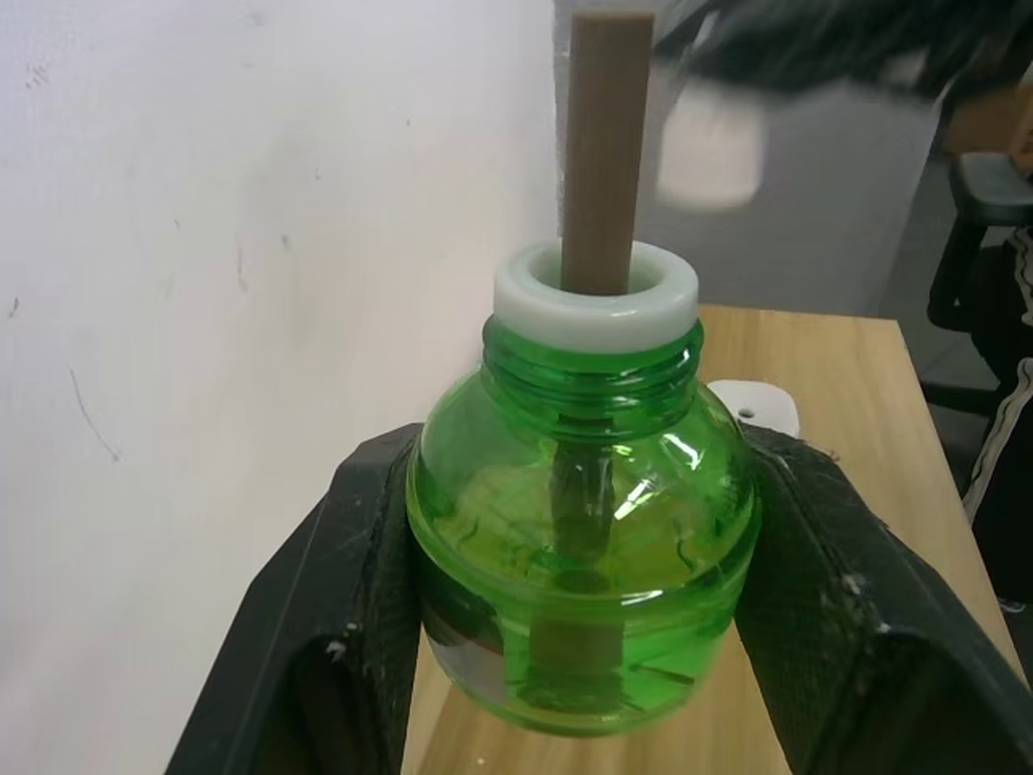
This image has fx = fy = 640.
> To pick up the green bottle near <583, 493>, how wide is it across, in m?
0.040 metres
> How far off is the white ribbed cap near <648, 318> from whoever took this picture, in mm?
62 millimetres
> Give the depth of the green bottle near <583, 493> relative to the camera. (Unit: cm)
6.6 centimetres
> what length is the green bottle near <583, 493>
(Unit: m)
0.058 metres
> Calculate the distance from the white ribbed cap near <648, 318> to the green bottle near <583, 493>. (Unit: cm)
1.9 centimetres
